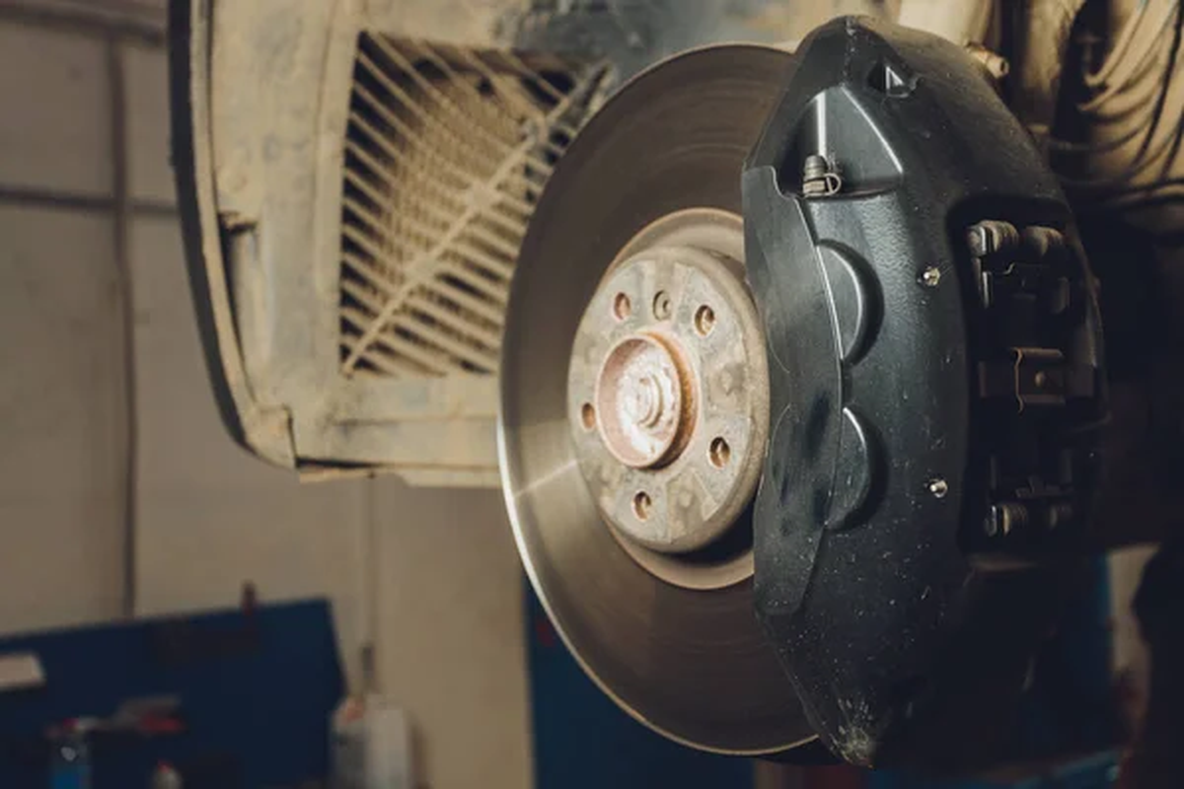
**Question:** From this vantage point, how far off is the wheel hub?
**Answer:** 91.7 cm

**Question:** Need depth of the surface at x=695, y=105 from the camera.
**Answer:** 96.2 cm

**Question:** Looking at this photo, is the hub center or the surface at x=902, y=379 farther from where the picture was taken?
**Answer:** the hub center

